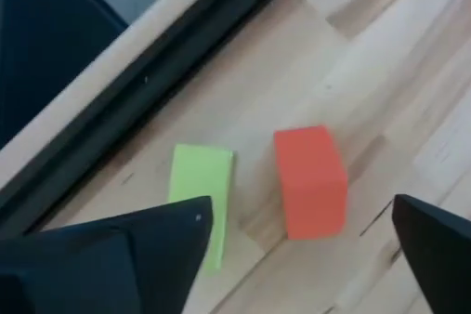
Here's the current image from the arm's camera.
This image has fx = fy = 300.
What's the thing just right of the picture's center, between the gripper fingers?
It's a red block.
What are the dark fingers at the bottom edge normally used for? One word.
Gripping
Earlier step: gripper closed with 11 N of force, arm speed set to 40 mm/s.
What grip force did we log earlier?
The logged grip force was 11 N.
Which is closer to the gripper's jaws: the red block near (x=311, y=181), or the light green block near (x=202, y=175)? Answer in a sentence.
My pick is the red block.
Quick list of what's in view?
Two blocks, wooden surface, dark rail, gripper fingers
